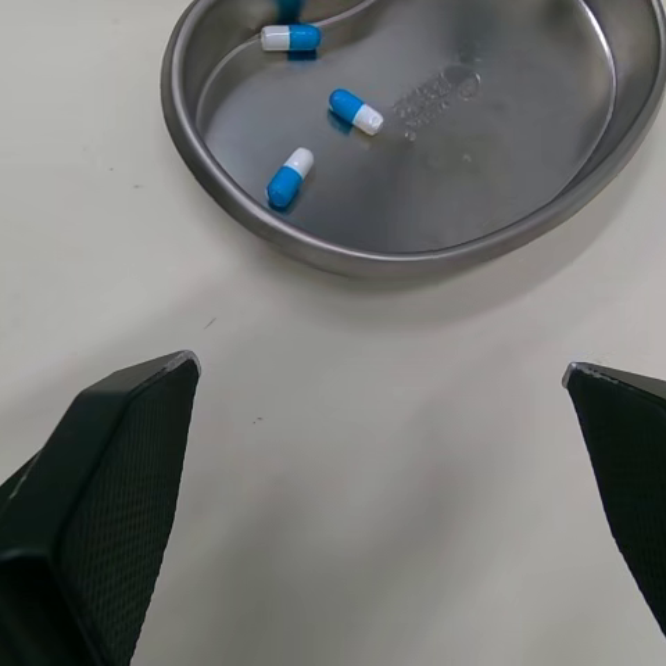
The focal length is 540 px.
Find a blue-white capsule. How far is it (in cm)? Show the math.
Pixel: (278, 38)
Endpoints: (261, 38), (321, 38)
Apparent span = 321 - 261 = 60 px
Real span: about 2.0 cm
Distance = focal length * real span / apparent span = 540 * 2.0 / 60 = 18.0 cm
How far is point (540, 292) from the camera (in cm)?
17.1
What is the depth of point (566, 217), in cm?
16.5
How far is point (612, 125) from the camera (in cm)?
17.9
